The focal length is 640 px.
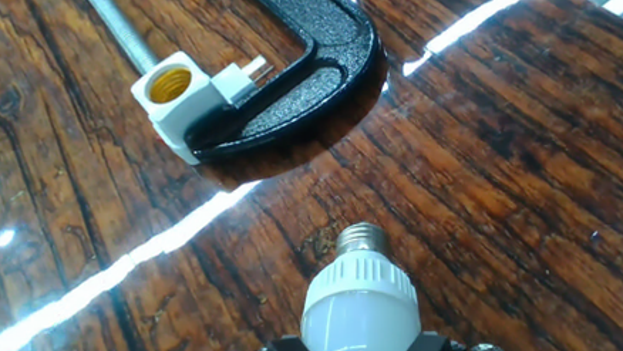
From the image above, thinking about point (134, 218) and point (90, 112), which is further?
point (90, 112)

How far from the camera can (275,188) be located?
0.372m

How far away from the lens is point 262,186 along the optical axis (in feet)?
1.230

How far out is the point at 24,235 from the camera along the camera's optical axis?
1.373 ft

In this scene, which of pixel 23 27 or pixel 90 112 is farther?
pixel 23 27

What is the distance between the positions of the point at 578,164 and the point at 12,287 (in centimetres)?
32.9

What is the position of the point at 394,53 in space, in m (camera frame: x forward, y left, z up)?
(0.391, -0.051, 0.075)

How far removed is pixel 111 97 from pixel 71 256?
118 millimetres

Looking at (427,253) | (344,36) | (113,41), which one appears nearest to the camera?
(427,253)

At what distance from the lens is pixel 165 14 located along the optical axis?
483mm

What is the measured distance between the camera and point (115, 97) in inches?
17.93

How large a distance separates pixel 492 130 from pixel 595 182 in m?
0.061

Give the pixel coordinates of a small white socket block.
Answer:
[178,97]

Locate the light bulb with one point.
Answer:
[359,304]

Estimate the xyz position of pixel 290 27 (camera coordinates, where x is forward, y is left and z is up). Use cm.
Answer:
(40.7, 1.3, 9.3)

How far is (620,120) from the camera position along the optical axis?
1.042 feet

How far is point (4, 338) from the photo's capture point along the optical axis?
383 millimetres

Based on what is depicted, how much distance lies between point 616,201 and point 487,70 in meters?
0.107

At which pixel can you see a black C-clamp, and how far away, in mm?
[273,53], 426 mm

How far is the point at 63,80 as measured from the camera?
1.585 ft
